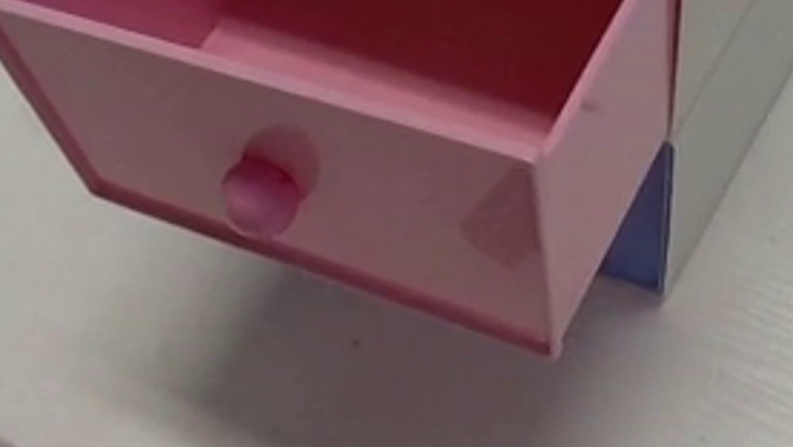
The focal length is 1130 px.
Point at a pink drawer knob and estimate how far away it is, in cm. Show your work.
Pixel: (261, 193)
Edges: (241, 233), (276, 164)
Apparent span = sqrt((276 - 241)^2 + (233 - 164)^2) = 77 px
True span: about 1.8 cm
Distance = focal length * true span / apparent span = 1130 * 1.8 / 77 = 26.4 cm
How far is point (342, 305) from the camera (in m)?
0.393
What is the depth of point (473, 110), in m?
0.314
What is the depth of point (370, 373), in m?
0.377
